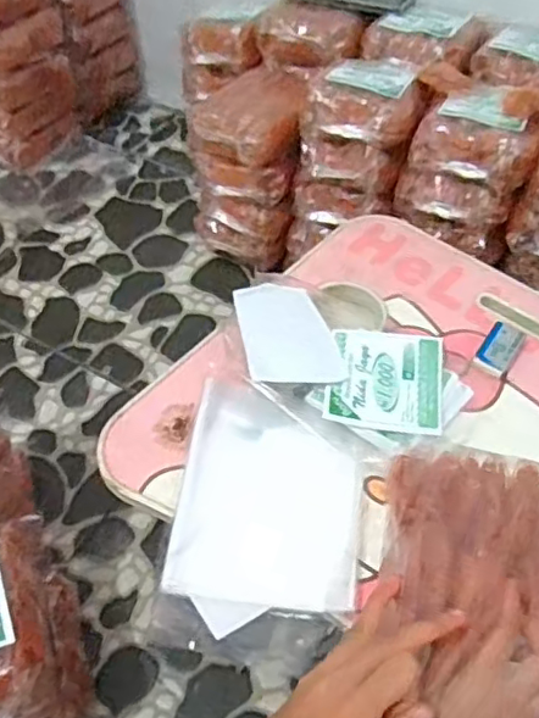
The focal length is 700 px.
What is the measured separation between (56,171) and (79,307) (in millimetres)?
292

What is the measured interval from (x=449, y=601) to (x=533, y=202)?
1.538 ft

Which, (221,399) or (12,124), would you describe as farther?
(12,124)

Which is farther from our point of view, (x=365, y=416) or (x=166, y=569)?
(x=365, y=416)

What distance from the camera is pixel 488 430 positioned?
0.556 meters

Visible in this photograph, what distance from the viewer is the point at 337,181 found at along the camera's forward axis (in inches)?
32.97

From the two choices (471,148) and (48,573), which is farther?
(471,148)

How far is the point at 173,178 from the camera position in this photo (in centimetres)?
110.8

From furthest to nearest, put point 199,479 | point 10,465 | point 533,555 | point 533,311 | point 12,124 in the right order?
point 12,124 → point 10,465 → point 533,311 → point 199,479 → point 533,555

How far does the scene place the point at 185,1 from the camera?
3.633ft

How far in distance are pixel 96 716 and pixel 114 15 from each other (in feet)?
3.287

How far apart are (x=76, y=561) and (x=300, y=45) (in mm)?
670

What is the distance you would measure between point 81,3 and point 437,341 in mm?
806

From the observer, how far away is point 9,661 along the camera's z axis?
51.1cm

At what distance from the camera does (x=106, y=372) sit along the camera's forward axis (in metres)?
0.894

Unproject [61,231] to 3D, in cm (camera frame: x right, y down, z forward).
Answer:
(-30.7, -18.9, 103.3)

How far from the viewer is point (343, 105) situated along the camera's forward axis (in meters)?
0.775

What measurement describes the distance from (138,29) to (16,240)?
1.376 ft

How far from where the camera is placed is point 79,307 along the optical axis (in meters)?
0.955

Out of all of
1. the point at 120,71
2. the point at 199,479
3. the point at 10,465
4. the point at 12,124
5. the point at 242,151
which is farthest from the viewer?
the point at 120,71

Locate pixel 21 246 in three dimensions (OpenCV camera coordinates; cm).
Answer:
(-36.2, -16.3, 101.9)

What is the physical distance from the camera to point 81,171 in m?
1.124

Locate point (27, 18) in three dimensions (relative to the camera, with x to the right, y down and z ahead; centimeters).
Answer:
(-33.6, -47.1, 98.0)
